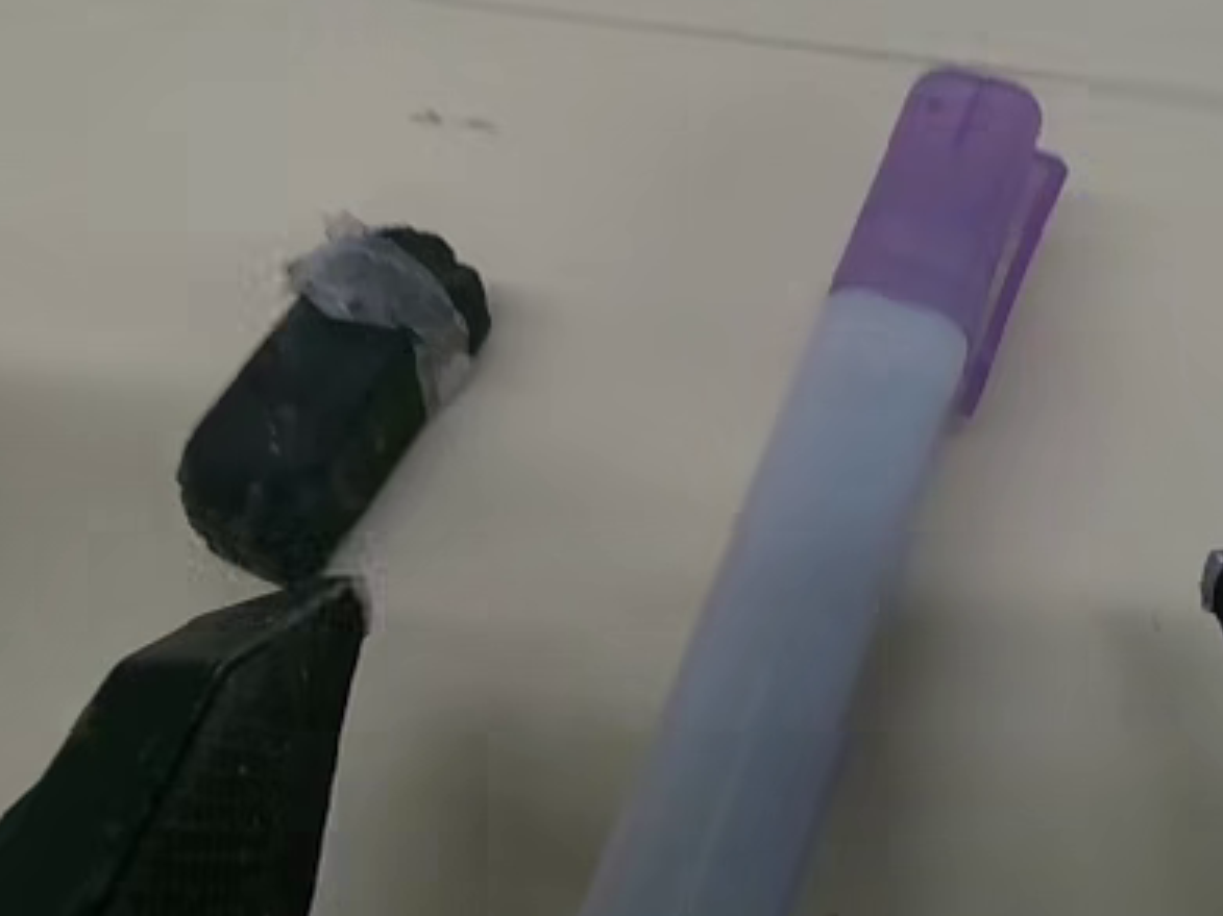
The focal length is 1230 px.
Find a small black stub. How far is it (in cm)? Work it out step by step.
Position in the image: (329, 401)
Opposite edges: (237, 564), (425, 235)
Size in the image = √((425 - 237)² + (564 - 235)²) = 379 px
Actual size ≈ 4.2 cm
Depth = focal length × actual size / size in the image = 1230 × 4.2 / 379 = 13.6 cm
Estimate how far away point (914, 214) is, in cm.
13.4
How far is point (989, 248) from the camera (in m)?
0.134
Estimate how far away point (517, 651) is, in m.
0.128
